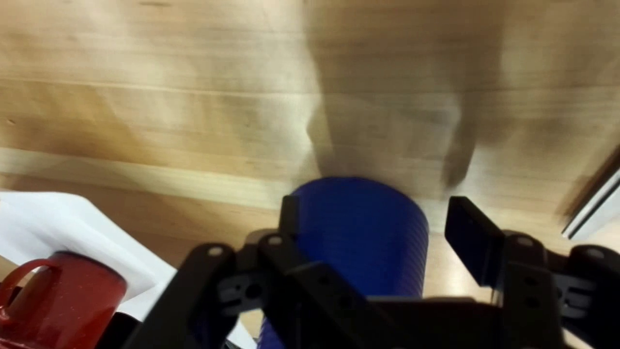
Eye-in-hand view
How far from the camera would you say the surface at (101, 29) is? 5.4 inches
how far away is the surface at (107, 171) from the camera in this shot 8.4 inches
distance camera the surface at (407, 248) 6.3 inches
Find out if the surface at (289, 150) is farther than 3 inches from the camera yes
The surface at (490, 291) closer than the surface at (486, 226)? no
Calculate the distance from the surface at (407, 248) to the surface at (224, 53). 4.4 inches
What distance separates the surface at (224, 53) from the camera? 5.3 inches
